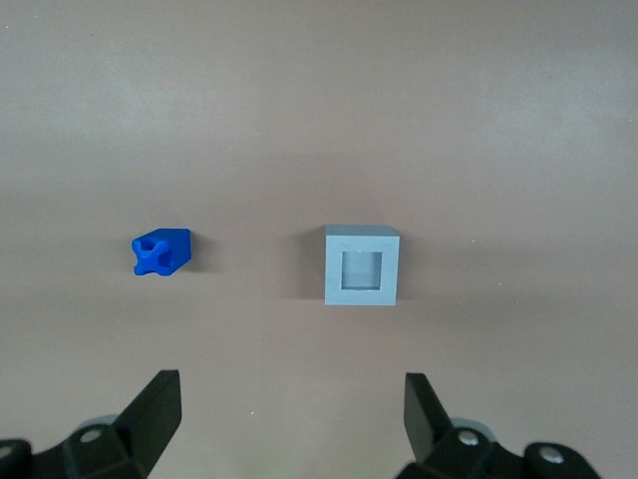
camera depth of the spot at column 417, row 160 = 53.1 cm
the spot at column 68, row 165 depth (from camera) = 52.6 cm
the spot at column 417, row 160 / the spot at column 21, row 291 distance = 60.5 cm
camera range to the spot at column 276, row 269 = 56.0 cm
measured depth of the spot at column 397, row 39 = 49.9 cm
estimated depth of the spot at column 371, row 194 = 53.9 cm
